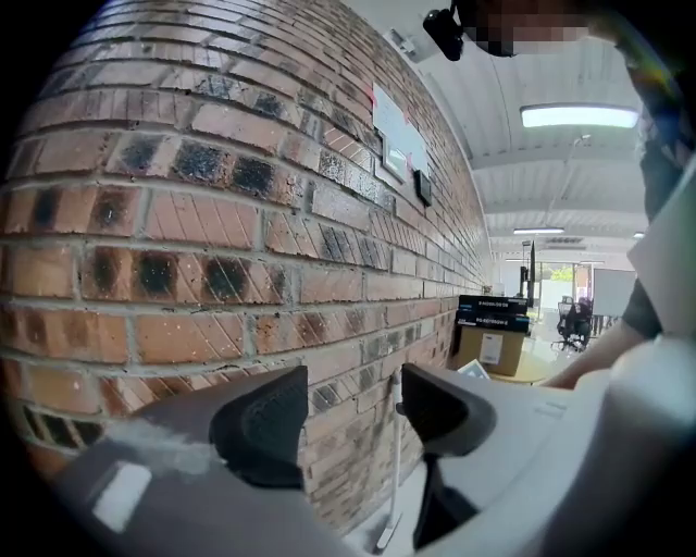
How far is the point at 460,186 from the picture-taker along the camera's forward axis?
2.937ft

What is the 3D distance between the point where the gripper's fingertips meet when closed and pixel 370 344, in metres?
0.198

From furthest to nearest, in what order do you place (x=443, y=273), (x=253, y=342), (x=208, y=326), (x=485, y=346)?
(x=485, y=346) > (x=443, y=273) > (x=253, y=342) > (x=208, y=326)

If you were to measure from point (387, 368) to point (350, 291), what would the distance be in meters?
0.215

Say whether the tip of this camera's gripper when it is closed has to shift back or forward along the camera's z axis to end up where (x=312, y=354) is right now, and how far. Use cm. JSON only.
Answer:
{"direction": "forward", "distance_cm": 10.3}

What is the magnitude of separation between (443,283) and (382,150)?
492 mm

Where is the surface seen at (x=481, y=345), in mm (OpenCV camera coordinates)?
(639, 310, 681)

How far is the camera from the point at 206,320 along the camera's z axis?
12.6 cm

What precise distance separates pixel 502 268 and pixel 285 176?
5838 mm

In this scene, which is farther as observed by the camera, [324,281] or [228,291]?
[324,281]

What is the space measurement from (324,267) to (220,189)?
0.504 feet

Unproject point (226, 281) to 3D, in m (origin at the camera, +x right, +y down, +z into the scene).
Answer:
(-0.127, -0.003, 0.140)

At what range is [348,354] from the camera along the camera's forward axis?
0.852ft

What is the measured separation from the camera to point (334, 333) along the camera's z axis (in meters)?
0.238

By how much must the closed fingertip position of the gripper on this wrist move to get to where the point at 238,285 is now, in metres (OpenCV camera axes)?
(-0.127, -0.052, 0.039)

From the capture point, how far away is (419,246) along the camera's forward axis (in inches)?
16.60

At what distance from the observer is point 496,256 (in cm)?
395.2

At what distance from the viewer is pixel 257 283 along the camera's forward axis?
162mm

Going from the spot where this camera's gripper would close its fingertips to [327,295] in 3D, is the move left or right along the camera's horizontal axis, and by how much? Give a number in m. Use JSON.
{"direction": "left", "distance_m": 0.045}

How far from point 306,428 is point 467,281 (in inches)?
45.92

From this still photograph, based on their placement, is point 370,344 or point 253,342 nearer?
point 253,342

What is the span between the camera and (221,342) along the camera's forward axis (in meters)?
0.136

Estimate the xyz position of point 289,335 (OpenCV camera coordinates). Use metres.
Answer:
(-0.079, 0.064, 0.190)

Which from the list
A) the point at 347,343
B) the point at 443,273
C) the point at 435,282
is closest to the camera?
the point at 347,343

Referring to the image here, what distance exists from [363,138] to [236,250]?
31.0 centimetres

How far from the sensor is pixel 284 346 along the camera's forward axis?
7.27 inches

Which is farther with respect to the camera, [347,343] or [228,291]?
[347,343]
